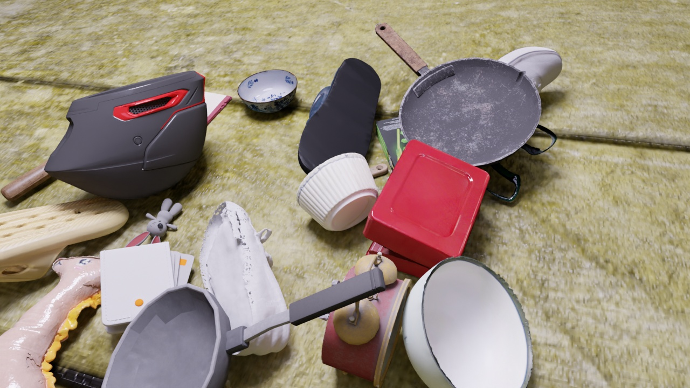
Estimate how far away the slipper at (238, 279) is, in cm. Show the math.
Edge pixels: (225, 201), (257, 355)
Real size parallel to the image plane: about 20.3 cm
Size in pixels = sqrt((257 - 225)^2 + (355 - 201)^2) = 157 px
Focal length: about 490 px
Depth = focal length * real size / size in pixels = 490 * 20.3 / 157 = 63.4 cm
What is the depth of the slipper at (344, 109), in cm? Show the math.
Edge pixels: (347, 59), (309, 172)
Real size parallel to the image plane: about 20.4 cm
Size in pixels = sqrt((347 - 309)^2 + (172 - 59)^2) = 119 px
Depth = focal length * real size / size in pixels = 490 * 20.4 / 119 = 84.0 cm
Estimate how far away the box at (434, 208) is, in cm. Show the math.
Edge pixels: (450, 155), (399, 270)
Real size parallel to the image plane: about 16.7 cm
Size in pixels = sqrt((450 - 399)^2 + (270 - 155)^2) = 126 px
Depth = focal length * real size / size in pixels = 490 * 16.7 / 126 = 64.9 cm
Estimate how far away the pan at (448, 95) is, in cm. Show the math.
Edge pixels: (375, 32), (535, 85)
Real size parallel to the image plane: about 26.7 cm
Size in pixels = sqrt((535 - 375)^2 + (85 - 32)^2) = 169 px
Depth = focal length * real size / size in pixels = 490 * 26.7 / 169 = 77.4 cm
